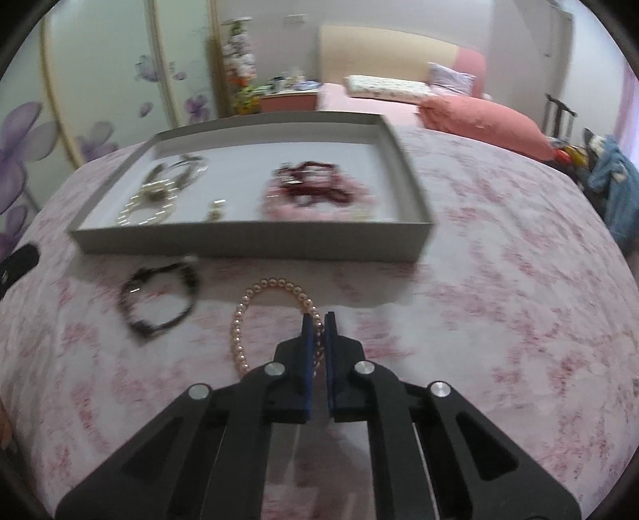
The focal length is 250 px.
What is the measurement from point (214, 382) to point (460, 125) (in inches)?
47.18

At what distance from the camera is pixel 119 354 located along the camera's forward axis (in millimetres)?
114

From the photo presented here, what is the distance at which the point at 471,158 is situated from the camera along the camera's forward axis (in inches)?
10.63

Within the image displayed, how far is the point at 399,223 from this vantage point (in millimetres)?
130

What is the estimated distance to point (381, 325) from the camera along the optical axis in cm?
13.1

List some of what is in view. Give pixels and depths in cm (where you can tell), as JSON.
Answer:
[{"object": "tray", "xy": [255, 244], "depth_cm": 15.0}, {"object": "pink bracelet", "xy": [255, 316]}]

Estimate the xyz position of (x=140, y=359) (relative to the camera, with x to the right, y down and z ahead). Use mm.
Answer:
(-111, 61, 114)

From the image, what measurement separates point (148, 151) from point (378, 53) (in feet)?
6.76

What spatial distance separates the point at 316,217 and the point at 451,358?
0.12 metres

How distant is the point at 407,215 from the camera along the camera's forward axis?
176mm

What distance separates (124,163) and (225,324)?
27.5 centimetres

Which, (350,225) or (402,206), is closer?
(350,225)

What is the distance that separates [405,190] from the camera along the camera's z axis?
18.6 centimetres

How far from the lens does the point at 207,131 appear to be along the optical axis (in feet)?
0.92

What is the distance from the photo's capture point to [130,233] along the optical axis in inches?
5.68

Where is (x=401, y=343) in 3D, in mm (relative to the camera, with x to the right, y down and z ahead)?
(45, 45, 123)

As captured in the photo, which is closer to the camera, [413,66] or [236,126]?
[236,126]

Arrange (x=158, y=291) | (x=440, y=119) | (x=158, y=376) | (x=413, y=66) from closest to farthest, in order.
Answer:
(x=158, y=376) → (x=158, y=291) → (x=440, y=119) → (x=413, y=66)
